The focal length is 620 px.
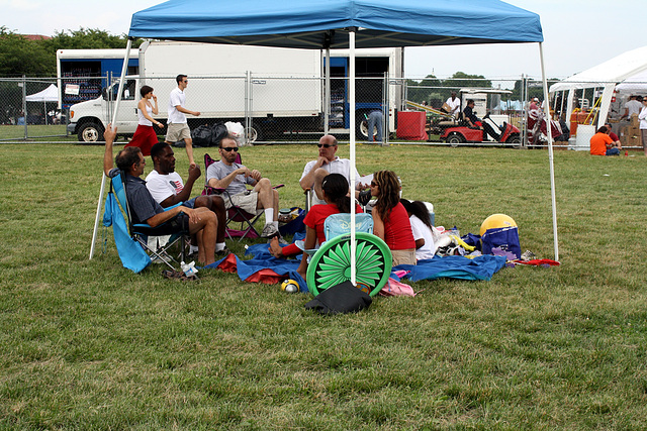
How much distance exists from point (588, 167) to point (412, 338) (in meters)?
11.4

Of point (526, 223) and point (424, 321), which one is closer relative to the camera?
point (424, 321)

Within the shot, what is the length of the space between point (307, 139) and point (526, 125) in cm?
680

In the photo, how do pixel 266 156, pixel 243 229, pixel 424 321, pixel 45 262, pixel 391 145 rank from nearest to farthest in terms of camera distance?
pixel 424 321 < pixel 45 262 < pixel 243 229 < pixel 266 156 < pixel 391 145

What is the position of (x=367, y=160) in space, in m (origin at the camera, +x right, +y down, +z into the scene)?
(1.03, -1.27, 14.42)

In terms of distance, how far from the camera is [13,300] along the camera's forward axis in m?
4.46

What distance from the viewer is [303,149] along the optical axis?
1700 centimetres

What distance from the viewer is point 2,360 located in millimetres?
3402

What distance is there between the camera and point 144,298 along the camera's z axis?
4.56 meters

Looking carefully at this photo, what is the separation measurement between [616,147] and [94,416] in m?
16.9

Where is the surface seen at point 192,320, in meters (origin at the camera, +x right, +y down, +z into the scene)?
(-0.86, 0.69, 4.07)

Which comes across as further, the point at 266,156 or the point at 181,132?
the point at 266,156

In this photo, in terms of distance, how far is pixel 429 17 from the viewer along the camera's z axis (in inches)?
193

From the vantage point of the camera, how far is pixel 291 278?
193 inches

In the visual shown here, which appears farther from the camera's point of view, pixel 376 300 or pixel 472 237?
pixel 472 237

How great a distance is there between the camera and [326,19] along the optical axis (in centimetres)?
458

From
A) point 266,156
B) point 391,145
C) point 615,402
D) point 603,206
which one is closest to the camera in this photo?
point 615,402

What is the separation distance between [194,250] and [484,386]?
3.51 metres

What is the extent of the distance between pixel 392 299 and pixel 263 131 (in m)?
15.3

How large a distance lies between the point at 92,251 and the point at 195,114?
292 inches

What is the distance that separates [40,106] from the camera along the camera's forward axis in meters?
35.6

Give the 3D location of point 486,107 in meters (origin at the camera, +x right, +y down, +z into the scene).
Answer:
(5.90, -3.91, 22.31)

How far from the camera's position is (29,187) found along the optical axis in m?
10.2
